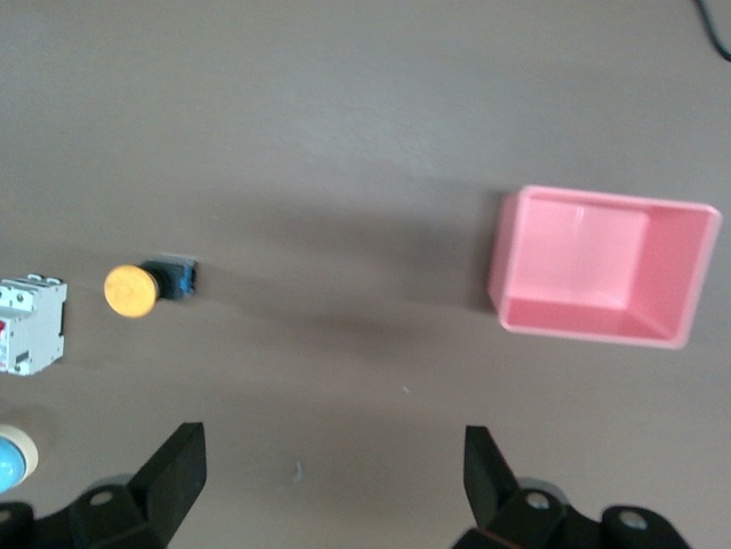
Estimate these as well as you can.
- I need the actual distance from the pink bin seen at (594, 326) to the point at (456, 150), not the on-screen one. In centimeters, please.
- 18.7 cm
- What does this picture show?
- A grey surface seen from above, with a pink open box on the right, a yellow push button, a white device and a blue and white round object on the left, and two black gripper parts at the bottom.
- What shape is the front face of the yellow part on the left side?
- It is round.
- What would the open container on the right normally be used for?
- It would normally be used to hold or store small items.
- Find the distance between the yellow button seen at (131, 292) and the camera. In centimeters, please.
- 32.6 cm
